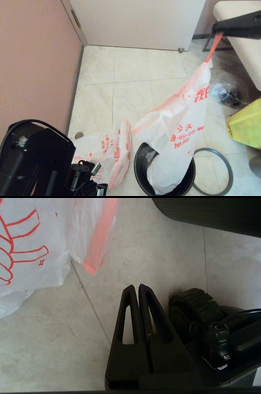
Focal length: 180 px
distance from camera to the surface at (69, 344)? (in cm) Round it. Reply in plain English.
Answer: Approximately 41 centimeters.
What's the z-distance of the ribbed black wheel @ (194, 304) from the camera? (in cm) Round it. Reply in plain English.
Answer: Close to 36 centimeters.
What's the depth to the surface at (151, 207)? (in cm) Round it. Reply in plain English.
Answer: 35 centimeters or so.
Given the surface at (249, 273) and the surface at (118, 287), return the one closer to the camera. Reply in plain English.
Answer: That's the surface at (118, 287).
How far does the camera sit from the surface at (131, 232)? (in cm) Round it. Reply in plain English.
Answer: About 36 centimeters from the camera.
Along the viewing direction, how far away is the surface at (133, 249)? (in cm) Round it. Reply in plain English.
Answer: Maybe 37 centimeters.
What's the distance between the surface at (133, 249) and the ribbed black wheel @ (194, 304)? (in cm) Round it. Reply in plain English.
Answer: My estimate is 17 centimeters.
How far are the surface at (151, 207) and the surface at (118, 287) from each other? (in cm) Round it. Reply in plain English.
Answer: The distance is about 17 centimeters.
